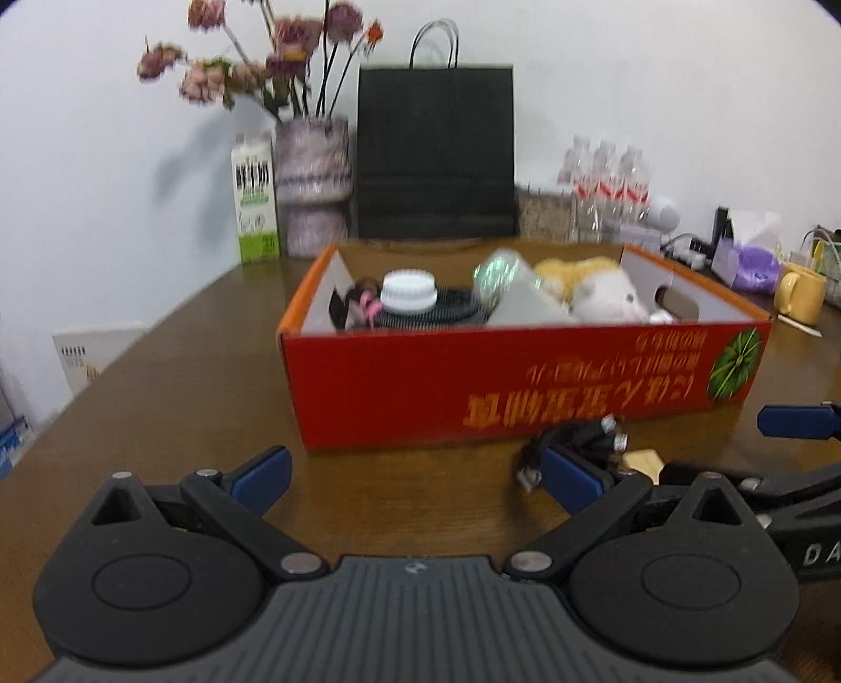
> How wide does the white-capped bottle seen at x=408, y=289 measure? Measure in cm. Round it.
Something like 4 centimetres.
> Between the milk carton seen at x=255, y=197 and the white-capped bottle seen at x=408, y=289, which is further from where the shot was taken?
The farther one is the milk carton.
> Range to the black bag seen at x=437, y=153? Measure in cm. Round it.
Roughly 58 centimetres.
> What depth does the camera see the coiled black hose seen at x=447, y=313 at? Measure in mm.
282 millimetres from the camera.
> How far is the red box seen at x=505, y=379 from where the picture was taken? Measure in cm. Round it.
Maybe 19 centimetres.
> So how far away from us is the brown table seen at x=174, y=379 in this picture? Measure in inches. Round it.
Looks like 11 inches.
